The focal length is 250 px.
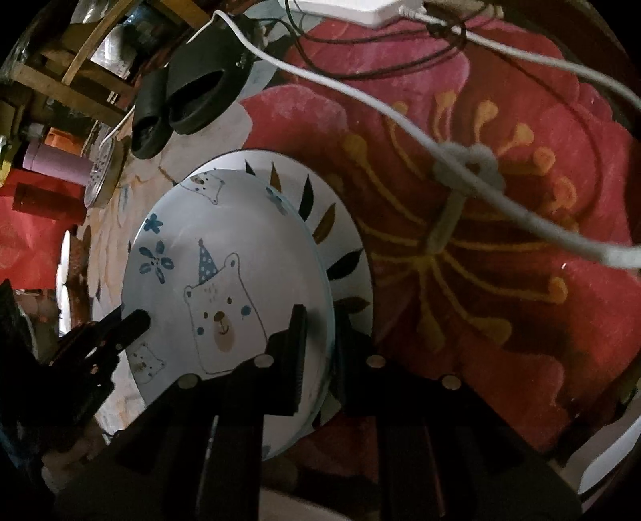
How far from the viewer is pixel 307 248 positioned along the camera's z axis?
4.49 inches

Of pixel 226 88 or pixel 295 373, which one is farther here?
pixel 226 88

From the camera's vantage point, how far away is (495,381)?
10.2 cm

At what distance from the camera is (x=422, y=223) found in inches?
5.25

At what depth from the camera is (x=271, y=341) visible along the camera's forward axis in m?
0.095

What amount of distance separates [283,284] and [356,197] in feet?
0.229

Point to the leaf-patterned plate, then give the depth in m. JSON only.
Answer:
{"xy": [340, 225], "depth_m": 0.121}

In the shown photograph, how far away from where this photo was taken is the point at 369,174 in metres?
0.149

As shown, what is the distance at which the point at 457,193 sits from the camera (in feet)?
0.416

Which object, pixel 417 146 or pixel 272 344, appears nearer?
pixel 272 344

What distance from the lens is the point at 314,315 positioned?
0.115m

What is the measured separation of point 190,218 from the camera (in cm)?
16.7

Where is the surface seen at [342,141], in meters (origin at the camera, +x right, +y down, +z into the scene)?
(0.019, -0.080, 0.159)

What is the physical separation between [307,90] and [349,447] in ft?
0.917

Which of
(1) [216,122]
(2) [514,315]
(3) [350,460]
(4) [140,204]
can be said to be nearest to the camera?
(2) [514,315]

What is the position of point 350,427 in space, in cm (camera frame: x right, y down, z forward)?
(2.3, 11.4, 13.4)

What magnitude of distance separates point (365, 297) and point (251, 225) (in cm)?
8.3

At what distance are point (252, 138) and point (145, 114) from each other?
0.610ft
